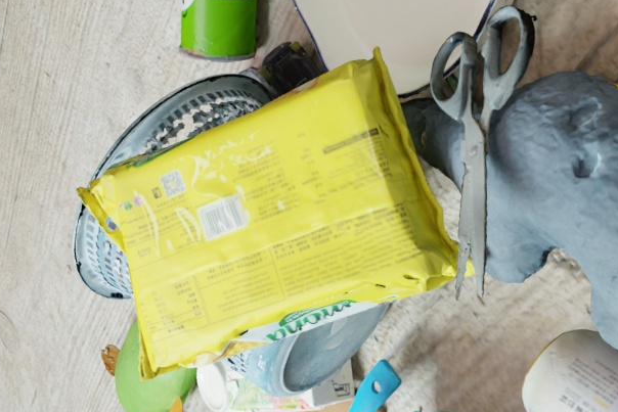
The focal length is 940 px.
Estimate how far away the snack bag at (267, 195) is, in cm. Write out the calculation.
Endpoints: (129, 278), (421, 167)
Physical size ≈ 20.6 cm
Size in the image = √((421 − 129)² + (278 − 167)²) = 312 px
Depth = focal length × physical size / size in the image = 940 × 20.6 / 312 = 62.1 cm
